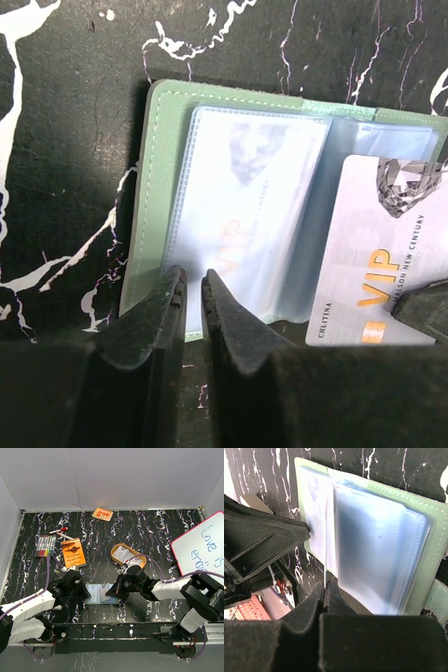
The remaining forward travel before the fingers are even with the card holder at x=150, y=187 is 0.013 m.
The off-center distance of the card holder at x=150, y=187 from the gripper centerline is 0.013 m to the left.
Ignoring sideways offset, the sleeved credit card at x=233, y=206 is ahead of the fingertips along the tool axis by 0.018 m.
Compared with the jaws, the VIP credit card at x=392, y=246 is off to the right.
